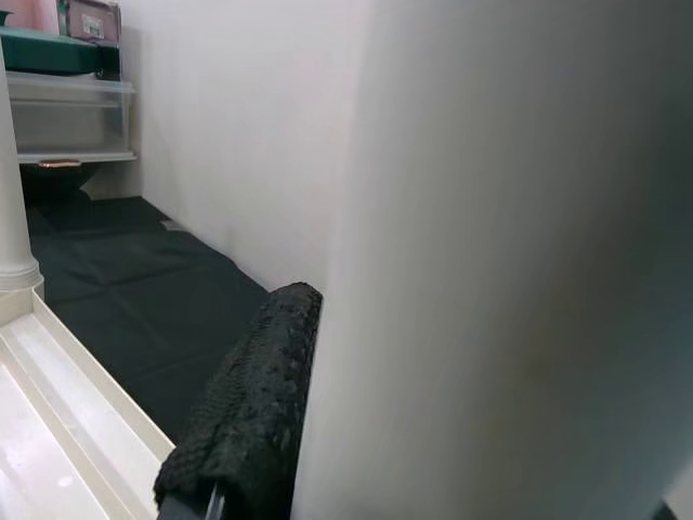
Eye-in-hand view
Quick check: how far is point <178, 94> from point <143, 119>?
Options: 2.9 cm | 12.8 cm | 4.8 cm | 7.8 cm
12.8 cm
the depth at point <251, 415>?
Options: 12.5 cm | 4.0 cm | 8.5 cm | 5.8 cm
5.8 cm
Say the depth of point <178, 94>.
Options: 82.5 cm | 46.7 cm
82.5 cm
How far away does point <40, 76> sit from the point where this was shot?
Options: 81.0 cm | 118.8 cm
81.0 cm
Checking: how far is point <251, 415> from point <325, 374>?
1.2 cm.
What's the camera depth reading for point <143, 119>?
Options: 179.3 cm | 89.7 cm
89.7 cm
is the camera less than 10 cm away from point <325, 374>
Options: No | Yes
Yes
